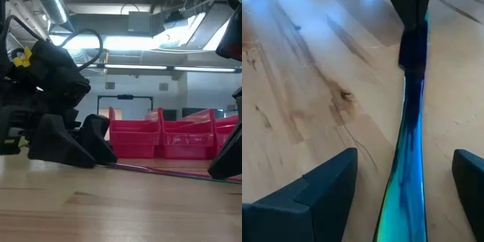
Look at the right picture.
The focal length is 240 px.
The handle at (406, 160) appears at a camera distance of 11.3 cm.
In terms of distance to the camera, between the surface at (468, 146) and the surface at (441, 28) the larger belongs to the surface at (441, 28).
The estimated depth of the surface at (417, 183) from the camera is 10.5 cm.
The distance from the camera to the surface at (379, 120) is 13.4 cm.
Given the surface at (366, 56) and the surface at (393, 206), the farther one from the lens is the surface at (366, 56).
